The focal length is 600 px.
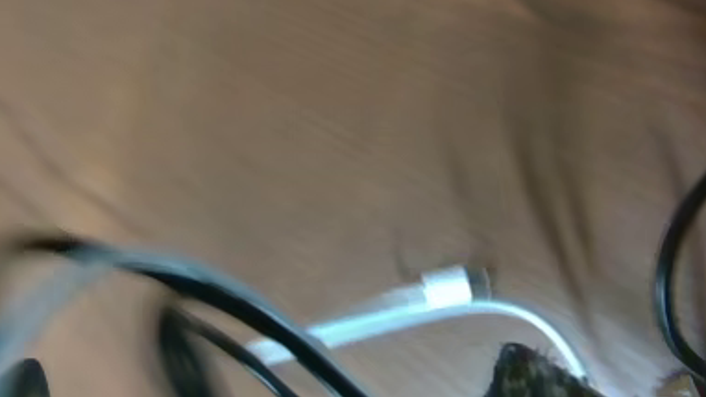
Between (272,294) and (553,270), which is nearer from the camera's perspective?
(553,270)

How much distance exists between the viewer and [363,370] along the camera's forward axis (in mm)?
266

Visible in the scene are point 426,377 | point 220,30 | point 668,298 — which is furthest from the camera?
point 220,30

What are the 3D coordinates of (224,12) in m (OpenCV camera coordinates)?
(-0.073, -0.106, 0.332)

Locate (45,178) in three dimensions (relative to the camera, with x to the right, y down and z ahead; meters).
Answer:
(-0.236, -0.016, 0.430)

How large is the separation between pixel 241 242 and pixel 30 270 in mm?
228

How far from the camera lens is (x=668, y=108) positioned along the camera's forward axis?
0.212m

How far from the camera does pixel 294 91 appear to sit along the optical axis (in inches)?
11.77

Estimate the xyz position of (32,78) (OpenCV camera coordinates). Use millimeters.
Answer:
(-261, -99, 455)

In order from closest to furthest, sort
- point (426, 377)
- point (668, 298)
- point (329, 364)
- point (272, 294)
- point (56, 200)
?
point (668, 298) < point (426, 377) < point (329, 364) < point (272, 294) < point (56, 200)

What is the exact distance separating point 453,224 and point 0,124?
0.421m

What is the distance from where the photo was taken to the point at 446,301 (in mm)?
248

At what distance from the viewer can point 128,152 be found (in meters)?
0.372

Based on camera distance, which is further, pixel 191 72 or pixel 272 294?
pixel 191 72

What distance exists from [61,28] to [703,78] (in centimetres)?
41.3

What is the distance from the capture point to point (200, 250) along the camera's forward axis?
0.329 metres

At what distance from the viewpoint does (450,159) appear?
0.252 m

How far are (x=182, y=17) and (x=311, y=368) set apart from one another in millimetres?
220

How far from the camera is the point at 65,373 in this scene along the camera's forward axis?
0.396 metres

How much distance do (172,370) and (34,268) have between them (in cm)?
17.8

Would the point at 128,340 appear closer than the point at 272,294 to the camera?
No

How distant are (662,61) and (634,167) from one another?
0.035 metres

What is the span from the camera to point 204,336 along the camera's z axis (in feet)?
1.056
